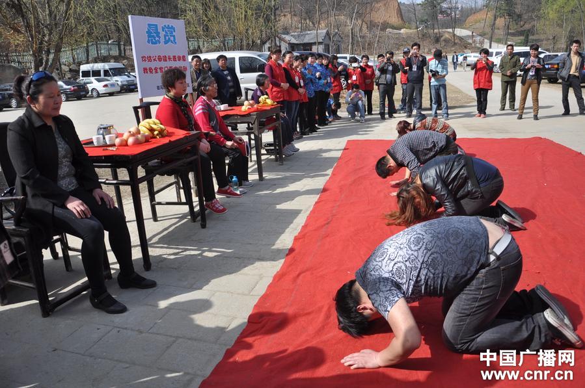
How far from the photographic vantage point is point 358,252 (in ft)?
13.0

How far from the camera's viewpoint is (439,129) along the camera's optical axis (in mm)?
5621

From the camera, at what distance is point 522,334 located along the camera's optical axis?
245 cm

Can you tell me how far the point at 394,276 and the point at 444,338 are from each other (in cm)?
61

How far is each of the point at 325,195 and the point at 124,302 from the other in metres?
3.00

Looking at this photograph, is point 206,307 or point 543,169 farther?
point 543,169

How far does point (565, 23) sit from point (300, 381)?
47939 mm

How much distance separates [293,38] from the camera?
44.9m

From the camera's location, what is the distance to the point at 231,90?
9.00 meters

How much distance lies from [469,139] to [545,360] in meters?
6.82

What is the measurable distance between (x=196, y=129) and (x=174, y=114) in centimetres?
36

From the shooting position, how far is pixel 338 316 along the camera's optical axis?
2701 millimetres

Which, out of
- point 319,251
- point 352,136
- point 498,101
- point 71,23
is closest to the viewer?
point 319,251

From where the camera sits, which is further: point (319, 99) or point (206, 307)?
point (319, 99)

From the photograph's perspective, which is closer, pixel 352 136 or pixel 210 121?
pixel 210 121

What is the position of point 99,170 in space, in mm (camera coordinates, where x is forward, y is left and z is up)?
(8055, 3342, 407)

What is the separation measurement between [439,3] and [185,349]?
78.6 m

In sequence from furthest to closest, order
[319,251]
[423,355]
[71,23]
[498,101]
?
[498,101] > [71,23] > [319,251] > [423,355]

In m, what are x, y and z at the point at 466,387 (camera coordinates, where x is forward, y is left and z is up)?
(2.28, -0.86, -0.95)

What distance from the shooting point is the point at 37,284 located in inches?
124

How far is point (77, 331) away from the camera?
3021 mm

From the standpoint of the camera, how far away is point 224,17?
23391 mm

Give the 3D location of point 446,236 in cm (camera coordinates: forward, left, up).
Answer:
(227, -75, -21)
